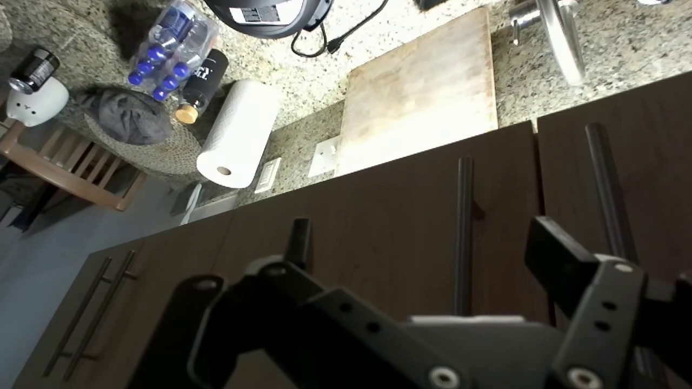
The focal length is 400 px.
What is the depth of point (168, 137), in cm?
122.0
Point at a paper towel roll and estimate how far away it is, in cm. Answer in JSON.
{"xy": [229, 157], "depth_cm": 105.0}
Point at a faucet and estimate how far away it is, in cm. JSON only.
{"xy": [565, 52], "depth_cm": 54.3}
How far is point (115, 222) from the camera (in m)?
1.97
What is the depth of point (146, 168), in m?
1.48
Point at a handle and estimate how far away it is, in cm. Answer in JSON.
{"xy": [78, 355], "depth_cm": 59.0}
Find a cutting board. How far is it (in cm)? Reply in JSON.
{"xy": [419, 106], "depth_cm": 85.1}
